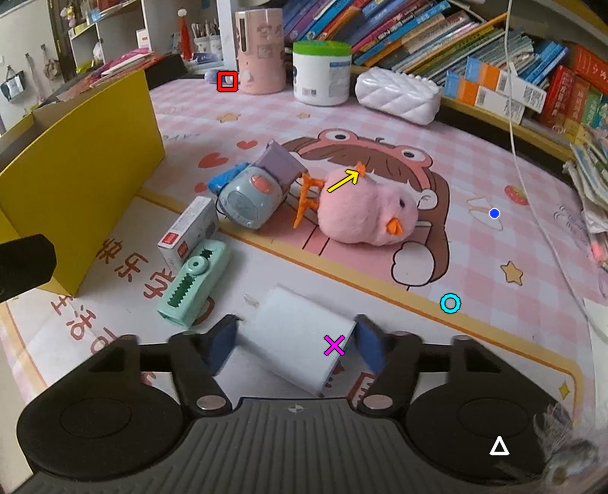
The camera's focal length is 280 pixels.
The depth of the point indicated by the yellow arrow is eighteen centimetres.
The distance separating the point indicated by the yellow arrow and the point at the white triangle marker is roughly eighteen centimetres.
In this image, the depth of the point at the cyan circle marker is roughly eighteen centimetres.
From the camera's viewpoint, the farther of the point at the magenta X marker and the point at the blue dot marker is the point at the blue dot marker.
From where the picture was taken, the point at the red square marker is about fifty centimetres away.
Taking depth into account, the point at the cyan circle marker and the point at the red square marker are fifty-seven centimetres apart.
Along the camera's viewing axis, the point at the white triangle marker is three centimetres out.
